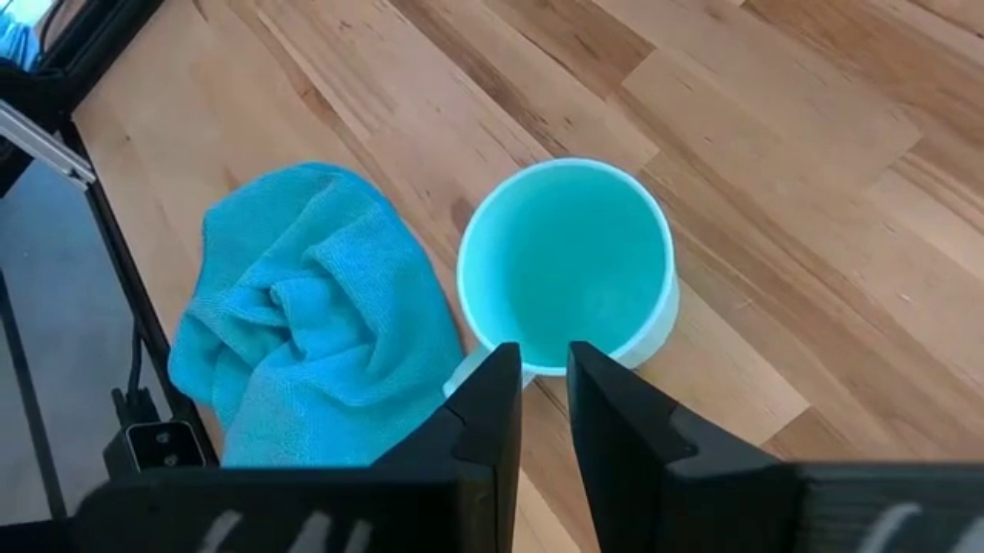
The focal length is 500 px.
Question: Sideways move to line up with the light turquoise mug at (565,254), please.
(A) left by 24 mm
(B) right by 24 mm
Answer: B

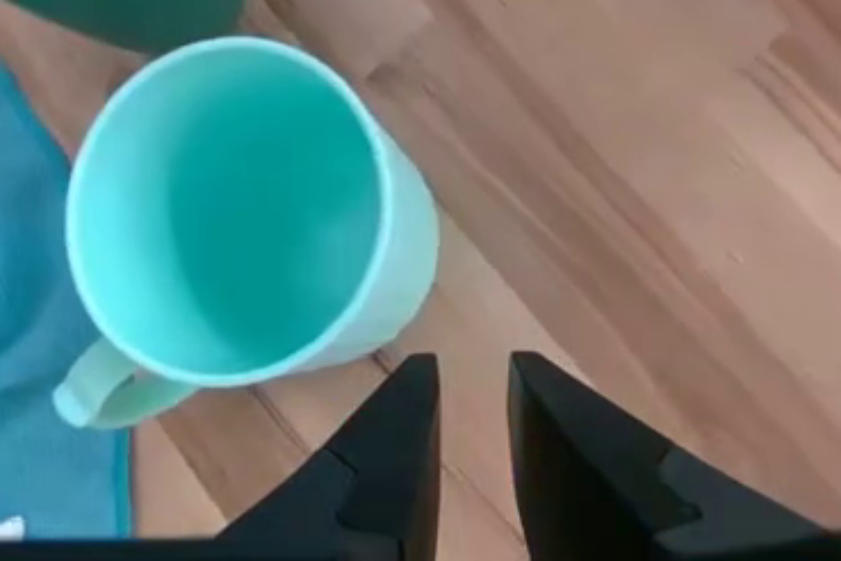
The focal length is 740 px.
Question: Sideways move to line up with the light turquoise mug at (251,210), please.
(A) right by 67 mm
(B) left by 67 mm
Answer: B

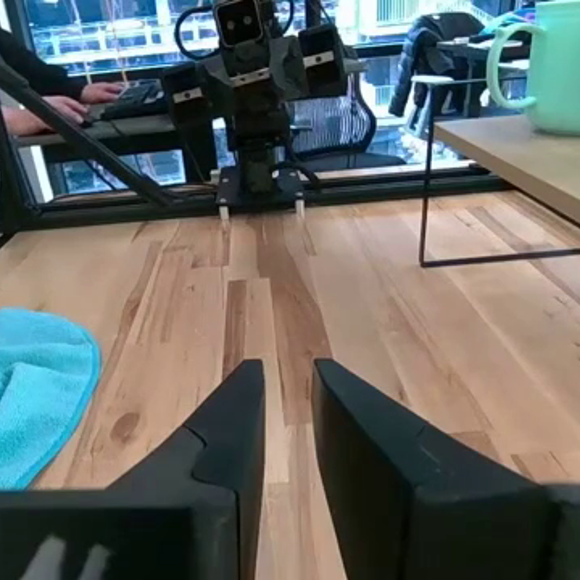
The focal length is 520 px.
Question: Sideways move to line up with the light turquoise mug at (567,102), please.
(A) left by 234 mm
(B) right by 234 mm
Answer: B

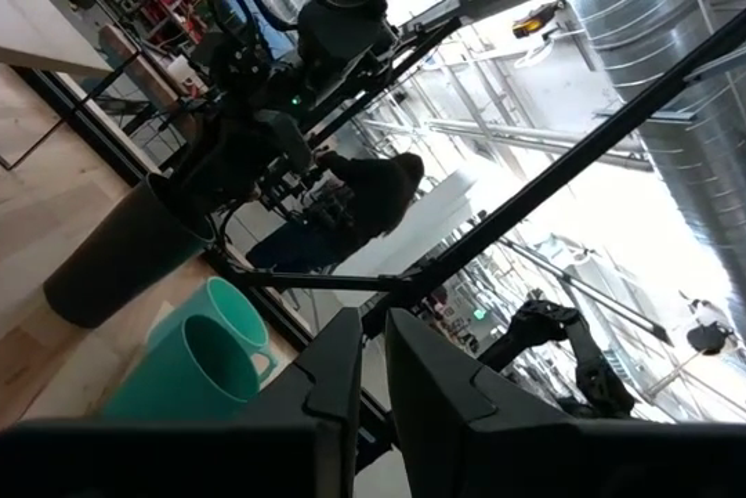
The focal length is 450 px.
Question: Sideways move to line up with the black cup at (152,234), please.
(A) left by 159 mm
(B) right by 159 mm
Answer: A

